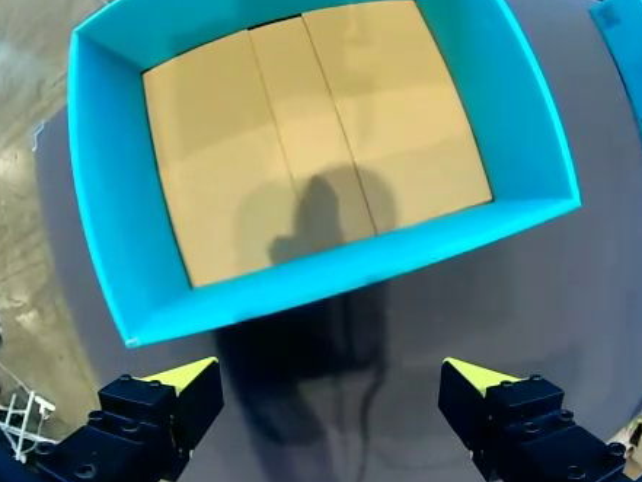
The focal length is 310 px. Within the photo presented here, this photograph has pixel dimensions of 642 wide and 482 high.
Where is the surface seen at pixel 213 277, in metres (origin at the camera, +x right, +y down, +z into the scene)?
(-0.118, 0.039, 0.323)

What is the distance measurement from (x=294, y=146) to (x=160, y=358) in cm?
30.7

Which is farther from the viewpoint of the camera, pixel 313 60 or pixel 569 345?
pixel 569 345

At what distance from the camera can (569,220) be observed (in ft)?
1.04

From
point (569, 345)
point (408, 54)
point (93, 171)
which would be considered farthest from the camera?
point (569, 345)

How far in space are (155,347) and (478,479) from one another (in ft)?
1.82

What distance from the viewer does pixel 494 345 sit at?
1.093ft

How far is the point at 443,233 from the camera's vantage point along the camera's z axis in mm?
224

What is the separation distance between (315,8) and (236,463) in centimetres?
61.4

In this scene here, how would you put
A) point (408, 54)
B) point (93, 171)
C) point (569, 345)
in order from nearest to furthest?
point (93, 171) < point (408, 54) < point (569, 345)

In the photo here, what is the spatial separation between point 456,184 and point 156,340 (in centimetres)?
32.2

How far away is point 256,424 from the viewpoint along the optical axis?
0.34 metres

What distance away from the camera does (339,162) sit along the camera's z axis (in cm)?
31.2

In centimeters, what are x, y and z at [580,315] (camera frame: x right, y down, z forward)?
(38.7, 11.0, 33.0)

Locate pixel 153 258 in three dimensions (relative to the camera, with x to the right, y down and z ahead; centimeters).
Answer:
(-16.1, 1.6, 26.4)

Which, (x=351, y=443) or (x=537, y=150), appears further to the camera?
(x=351, y=443)

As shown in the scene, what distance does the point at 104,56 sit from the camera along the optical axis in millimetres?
214

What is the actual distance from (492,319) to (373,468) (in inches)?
10.65

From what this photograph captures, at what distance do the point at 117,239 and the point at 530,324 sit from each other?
474 millimetres

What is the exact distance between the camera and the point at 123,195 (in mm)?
237

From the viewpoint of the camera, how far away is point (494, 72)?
0.22 m

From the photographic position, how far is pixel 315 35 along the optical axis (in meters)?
0.30
